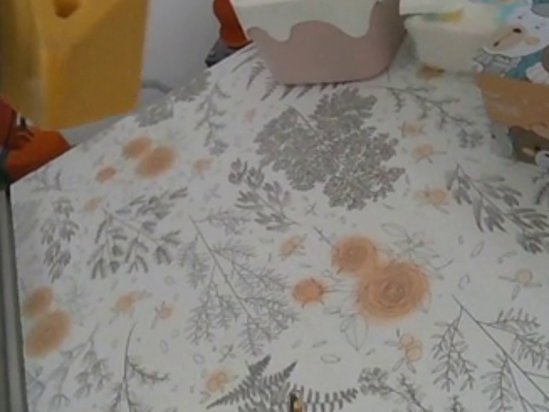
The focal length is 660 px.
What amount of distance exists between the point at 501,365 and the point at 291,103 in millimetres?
316

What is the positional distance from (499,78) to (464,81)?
12.8cm

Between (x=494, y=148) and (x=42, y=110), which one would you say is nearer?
(x=42, y=110)

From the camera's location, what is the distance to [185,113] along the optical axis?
25.31 inches

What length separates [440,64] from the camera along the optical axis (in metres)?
0.524

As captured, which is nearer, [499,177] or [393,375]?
[393,375]

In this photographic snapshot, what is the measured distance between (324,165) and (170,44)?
0.313 metres

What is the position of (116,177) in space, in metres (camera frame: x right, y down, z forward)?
(-0.144, -0.026, 0.614)

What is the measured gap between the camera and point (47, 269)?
0.559m

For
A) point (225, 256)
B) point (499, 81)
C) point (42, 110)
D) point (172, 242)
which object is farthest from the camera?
point (172, 242)

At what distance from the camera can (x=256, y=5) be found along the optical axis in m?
0.541

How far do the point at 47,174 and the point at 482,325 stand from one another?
46.8cm

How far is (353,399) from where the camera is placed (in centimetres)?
36.4

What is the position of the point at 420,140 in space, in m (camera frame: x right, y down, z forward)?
(0.108, -0.048, 0.487)

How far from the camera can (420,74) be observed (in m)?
0.541

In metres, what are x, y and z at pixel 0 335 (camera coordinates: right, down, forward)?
(-0.216, 0.103, 0.525)

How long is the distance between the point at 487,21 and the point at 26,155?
0.516 m

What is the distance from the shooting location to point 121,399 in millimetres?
431

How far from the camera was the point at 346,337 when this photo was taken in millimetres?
394

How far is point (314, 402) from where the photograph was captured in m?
0.373

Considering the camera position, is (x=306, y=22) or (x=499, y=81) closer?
(x=499, y=81)

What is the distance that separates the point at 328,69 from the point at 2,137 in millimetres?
383

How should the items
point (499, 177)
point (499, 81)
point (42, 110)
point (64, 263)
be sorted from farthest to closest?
point (64, 263)
point (499, 177)
point (499, 81)
point (42, 110)
